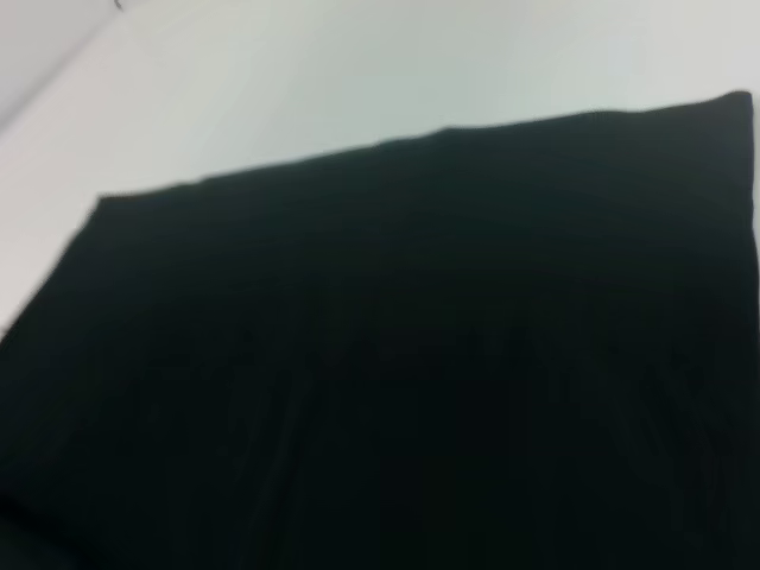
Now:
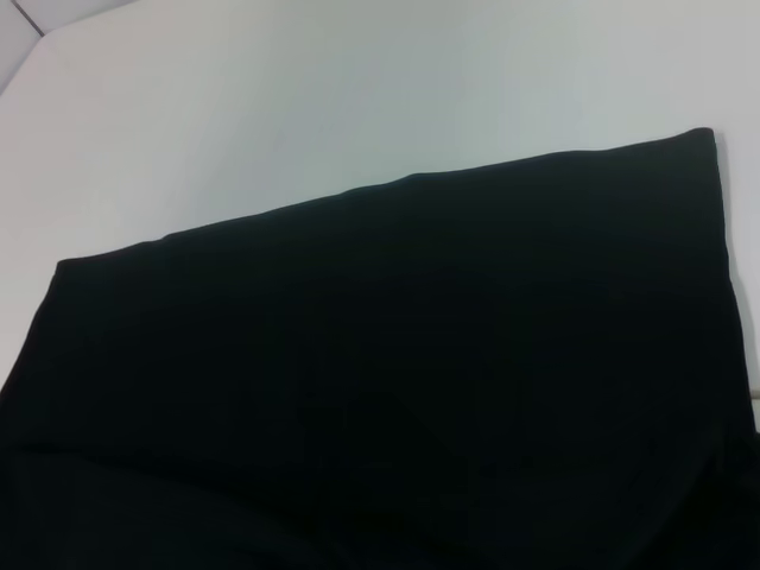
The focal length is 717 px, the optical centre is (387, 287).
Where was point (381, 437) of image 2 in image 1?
[378, 357]
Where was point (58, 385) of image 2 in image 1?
[78, 301]
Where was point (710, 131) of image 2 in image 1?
[748, 94]
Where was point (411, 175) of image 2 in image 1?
[444, 126]
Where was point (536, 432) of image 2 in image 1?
[533, 359]
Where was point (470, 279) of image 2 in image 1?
[489, 221]
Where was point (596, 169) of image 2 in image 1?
[630, 127]
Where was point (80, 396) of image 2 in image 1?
[96, 311]
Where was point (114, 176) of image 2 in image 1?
[163, 126]
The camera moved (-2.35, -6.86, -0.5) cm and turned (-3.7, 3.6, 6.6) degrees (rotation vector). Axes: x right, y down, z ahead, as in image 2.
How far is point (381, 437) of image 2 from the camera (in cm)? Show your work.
In image 1: (378, 357)
Lens distortion: small
With the camera's turn undone = (378, 357) rotated by (3.7, -3.6, -6.6) degrees = (339, 314)
Disparity in y = 314 - 437 = -123 px
Pixels from centre = 314 - 287 = 27 px
Depth = (focal length * move down - pixels from centre * move ahead) / disparity = (717 * (-6.86) - 27 * (-0.5)) / (-123) = (-4918.62 - (-13.5)) / (-123) = -4905.12 / (-123) = 39.9 cm
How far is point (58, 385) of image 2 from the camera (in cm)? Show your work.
In image 1: (78, 301)
Lens distortion: small
With the camera's turn undone = (78, 301) rotated by (3.7, -3.6, -6.6) degrees = (24, 294)
Disparity in y = 294 - 385 = -91 px
Pixels from centre = 294 - 287 = 7 px
Depth = (focal length * move down - pixels from centre * move ahead) / disparity = (717 * (-6.86) - 7 * (-0.5)) / (-91) = (-4918.62 - (-3.5)) / (-91) = -4915.12 / (-91) = 54.0 cm
